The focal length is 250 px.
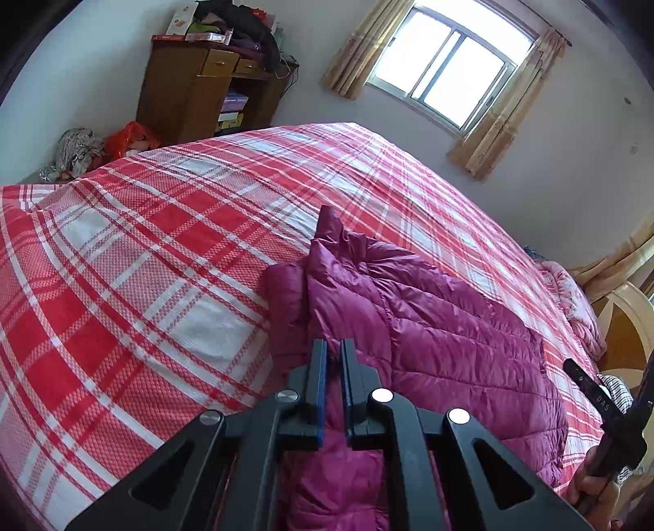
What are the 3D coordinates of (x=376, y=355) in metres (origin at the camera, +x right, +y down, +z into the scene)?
(0.030, 0.048, 0.156)

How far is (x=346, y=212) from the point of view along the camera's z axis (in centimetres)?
34.7

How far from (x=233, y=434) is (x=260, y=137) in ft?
1.653

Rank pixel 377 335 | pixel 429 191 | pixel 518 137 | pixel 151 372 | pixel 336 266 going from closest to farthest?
pixel 151 372 → pixel 377 335 → pixel 336 266 → pixel 429 191 → pixel 518 137

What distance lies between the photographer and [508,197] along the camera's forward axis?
1.694 metres

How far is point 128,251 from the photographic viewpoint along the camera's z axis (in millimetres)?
150

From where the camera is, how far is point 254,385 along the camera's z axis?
0.142 metres

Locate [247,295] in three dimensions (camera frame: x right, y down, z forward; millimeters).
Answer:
(-60, 10, 180)

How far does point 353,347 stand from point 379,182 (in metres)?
0.469

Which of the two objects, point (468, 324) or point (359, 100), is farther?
point (359, 100)

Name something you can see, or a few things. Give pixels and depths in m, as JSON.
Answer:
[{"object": "jacket", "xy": [450, 339], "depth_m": 0.184}]

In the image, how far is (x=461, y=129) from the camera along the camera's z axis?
1610 mm

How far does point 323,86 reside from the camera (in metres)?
1.615

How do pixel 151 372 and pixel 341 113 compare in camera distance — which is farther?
pixel 341 113

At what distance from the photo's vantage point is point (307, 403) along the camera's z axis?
0.238 feet

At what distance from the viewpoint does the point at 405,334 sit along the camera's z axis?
171mm

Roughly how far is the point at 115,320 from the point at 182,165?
0.218m

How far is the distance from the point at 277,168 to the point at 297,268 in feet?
0.727
